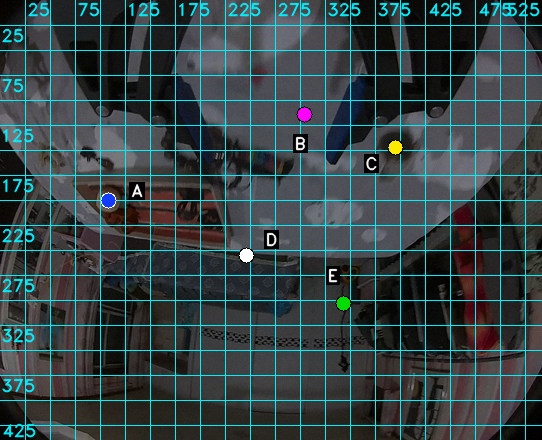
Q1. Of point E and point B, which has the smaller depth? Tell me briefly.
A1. Of point E and point B, the shallower in depth is point B.

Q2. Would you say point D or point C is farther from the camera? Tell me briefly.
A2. For point D versus point C, the deeper object is point D.

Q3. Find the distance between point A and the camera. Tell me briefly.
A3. From the lens, point A is about 32.4cm away.

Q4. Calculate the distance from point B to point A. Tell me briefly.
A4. The actual distance between point B and point A is close to 38.8cm.

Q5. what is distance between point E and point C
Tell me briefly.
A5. The Euclidean distance from point E to point C measures 357.3cm.

